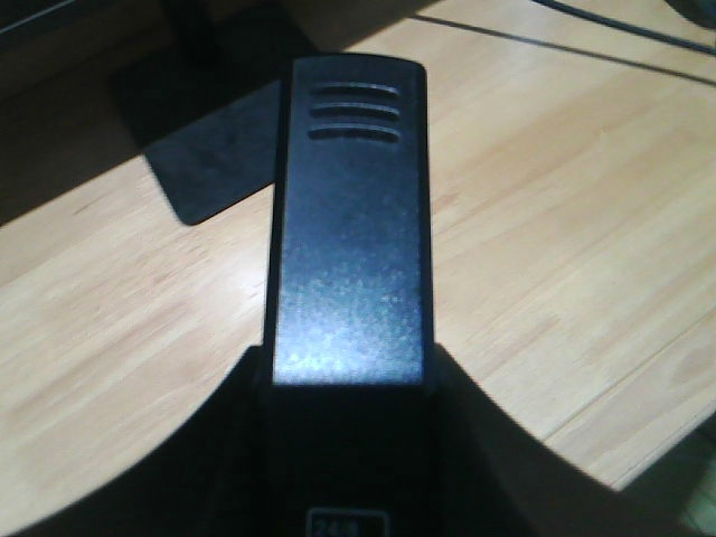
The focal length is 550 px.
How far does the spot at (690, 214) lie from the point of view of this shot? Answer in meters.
0.402m
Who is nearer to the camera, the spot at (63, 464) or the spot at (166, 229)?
The spot at (63, 464)
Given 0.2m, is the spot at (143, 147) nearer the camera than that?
Nope
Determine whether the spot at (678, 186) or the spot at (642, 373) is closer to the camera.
The spot at (642, 373)
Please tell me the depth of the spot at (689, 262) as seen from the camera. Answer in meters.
0.382m
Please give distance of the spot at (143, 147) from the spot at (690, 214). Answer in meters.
0.426m
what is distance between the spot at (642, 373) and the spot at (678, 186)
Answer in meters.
0.156m
